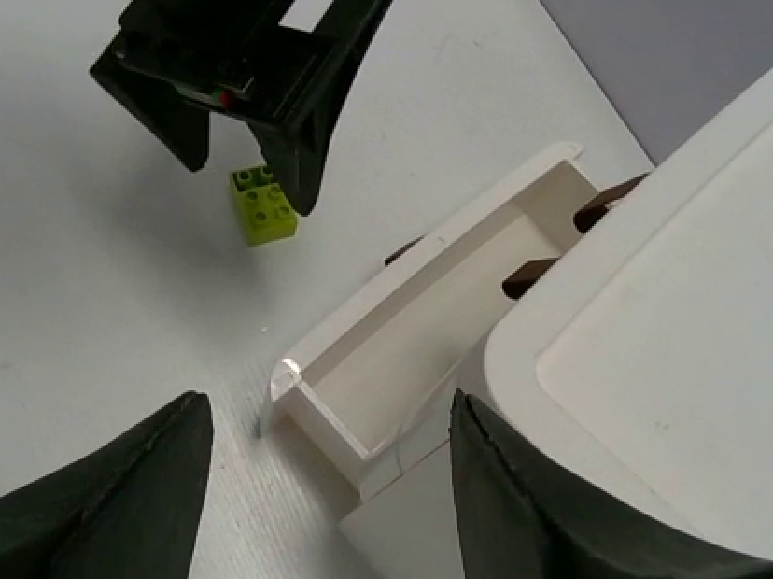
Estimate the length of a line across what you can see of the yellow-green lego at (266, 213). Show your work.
True size ≈ 5.1 cm
Edges: (252, 169), (275, 240)
Size in pixels = √((275 - 252)² + (240 - 169)²) = 75 px
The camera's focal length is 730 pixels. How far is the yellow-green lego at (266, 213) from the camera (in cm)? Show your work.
Distance from the camera = focal length × true size / size in pixels = 730 × 5.1 / 75 = 49.6 cm
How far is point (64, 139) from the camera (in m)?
0.487
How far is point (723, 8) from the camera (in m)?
0.490
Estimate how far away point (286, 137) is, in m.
0.310
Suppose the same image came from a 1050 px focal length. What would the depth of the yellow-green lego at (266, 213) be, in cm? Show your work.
Distance from the camera = focal length × true size / size in pixels = 1050 × 5.1 / 75 = 71.4 cm
